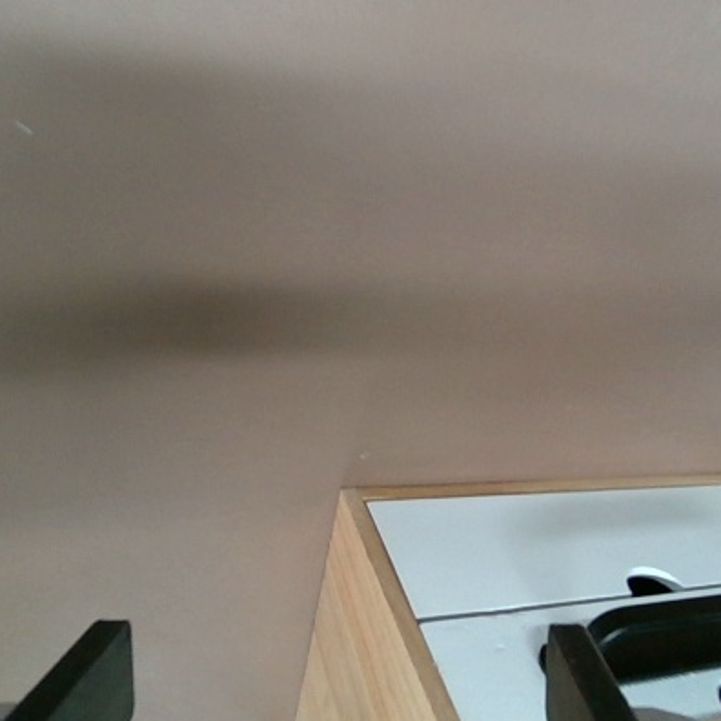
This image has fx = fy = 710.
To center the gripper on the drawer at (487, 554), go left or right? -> right
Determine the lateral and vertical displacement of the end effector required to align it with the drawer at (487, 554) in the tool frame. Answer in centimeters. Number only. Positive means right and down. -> 7.0, 6.9
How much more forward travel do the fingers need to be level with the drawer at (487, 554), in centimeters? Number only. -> 25.3
